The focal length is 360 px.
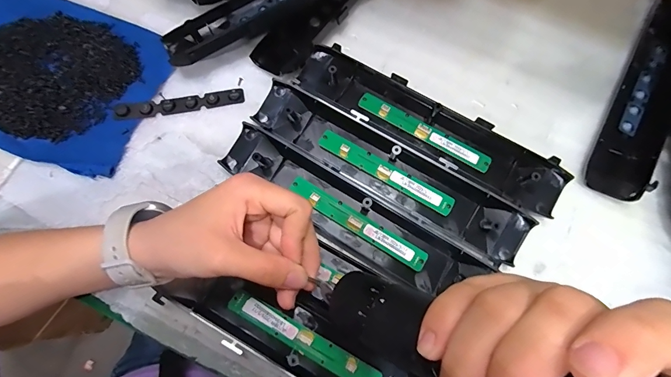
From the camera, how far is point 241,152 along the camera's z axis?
346 mm

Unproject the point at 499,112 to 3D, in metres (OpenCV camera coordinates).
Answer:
(0.168, -0.078, 0.373)

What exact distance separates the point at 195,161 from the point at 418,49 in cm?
26.5

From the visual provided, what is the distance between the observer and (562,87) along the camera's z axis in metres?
0.387

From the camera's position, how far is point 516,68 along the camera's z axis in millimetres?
391

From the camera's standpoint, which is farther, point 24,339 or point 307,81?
point 24,339

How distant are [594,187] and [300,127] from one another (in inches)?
11.37

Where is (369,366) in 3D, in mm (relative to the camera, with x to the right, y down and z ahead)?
(27, 145, 292)

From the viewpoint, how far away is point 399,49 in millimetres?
397

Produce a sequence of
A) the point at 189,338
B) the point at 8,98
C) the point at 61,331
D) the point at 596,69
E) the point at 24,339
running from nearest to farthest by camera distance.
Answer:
the point at 189,338
the point at 8,98
the point at 596,69
the point at 24,339
the point at 61,331

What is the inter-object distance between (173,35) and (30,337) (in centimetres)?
76.0

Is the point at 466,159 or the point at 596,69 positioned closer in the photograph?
the point at 466,159

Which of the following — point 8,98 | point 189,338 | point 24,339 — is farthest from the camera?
point 24,339

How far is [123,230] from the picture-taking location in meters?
0.235

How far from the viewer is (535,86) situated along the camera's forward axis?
0.387m

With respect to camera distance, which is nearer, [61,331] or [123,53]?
[123,53]

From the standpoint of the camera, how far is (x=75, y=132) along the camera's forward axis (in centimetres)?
34.9

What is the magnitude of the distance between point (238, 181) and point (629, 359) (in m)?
0.207

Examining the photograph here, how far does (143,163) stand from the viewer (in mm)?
345

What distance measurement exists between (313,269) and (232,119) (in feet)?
0.626

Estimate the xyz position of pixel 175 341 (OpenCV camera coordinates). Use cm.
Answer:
(-13.6, 13.1, 30.4)

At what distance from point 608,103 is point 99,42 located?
53.2cm

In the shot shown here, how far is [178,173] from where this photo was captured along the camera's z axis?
344 mm
